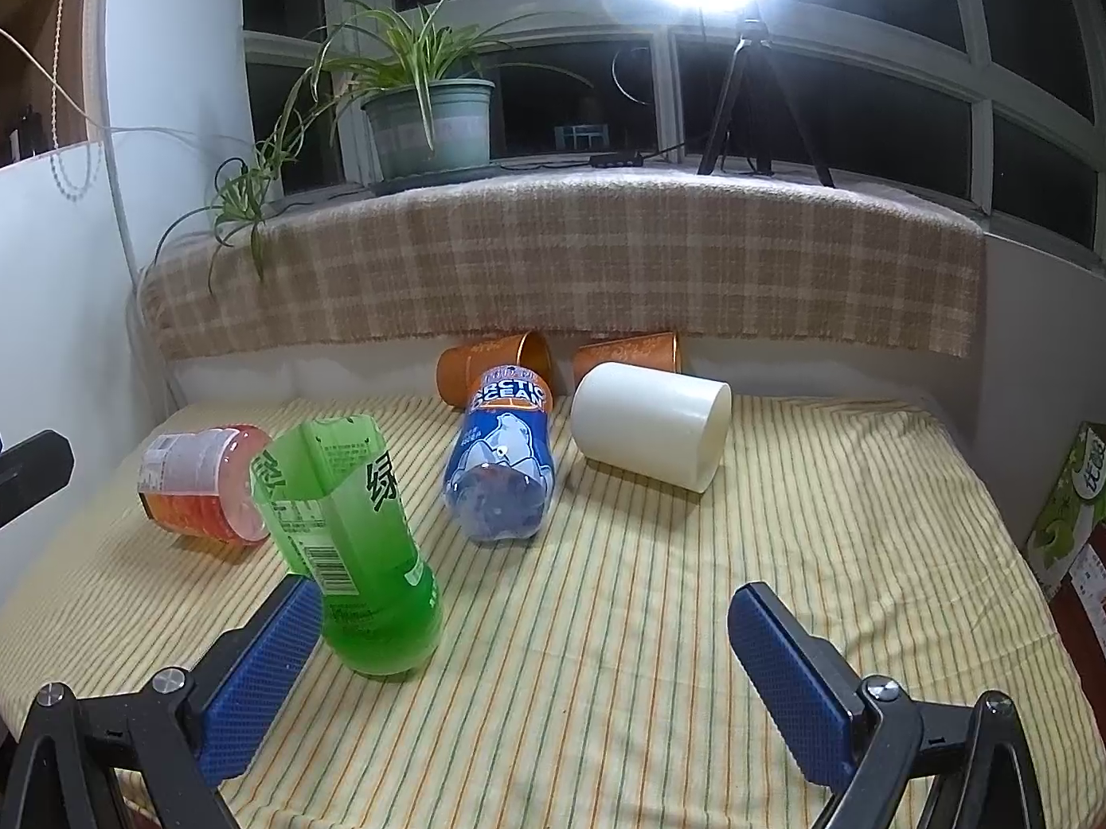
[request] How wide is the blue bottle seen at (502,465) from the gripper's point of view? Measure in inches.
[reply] around 2.3 inches
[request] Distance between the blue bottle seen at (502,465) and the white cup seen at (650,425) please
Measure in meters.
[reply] around 0.099 meters
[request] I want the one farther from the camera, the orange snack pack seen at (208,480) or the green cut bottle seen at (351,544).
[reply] the orange snack pack
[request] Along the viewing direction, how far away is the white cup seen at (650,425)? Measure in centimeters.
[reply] around 30.3 centimeters
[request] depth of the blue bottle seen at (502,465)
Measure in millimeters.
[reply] around 270 millimeters
